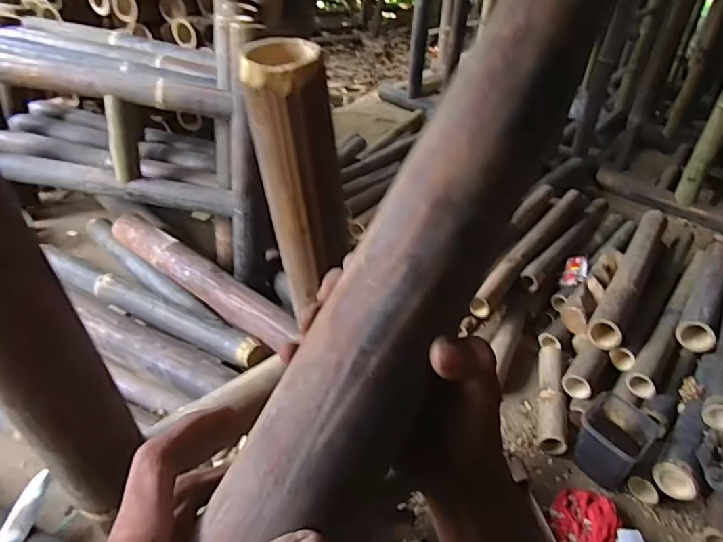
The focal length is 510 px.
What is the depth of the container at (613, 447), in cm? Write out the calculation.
Edge pixels: (639, 406), (588, 478)
Real size ≈ 16.3 cm
Apparent size = √((639 − 588)² + (478 − 406)²) = 88 px
Distance from the camera = focal length × real size ÷ apparent size = 510 × 16.3 ÷ 88 = 94.5 cm
